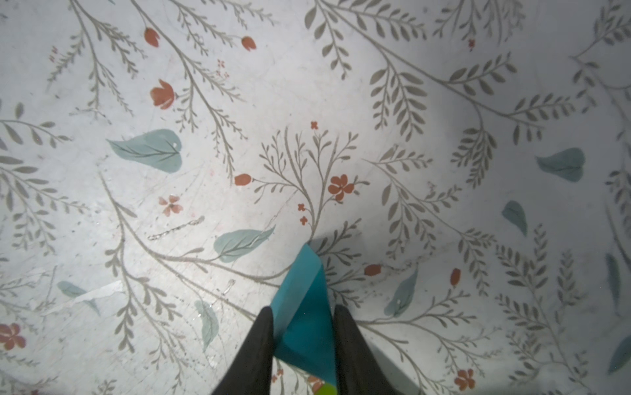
The distance from the camera to the tabletop located at (x=308, y=86) is 11 centimetres.
The surface at (x=192, y=137) sits 11 centimetres from the camera.
The distance between the lens and the surface at (x=75, y=245) is 11 centimetres.
The image puts the surface at (x=336, y=124) at a depth of 11 centimetres.
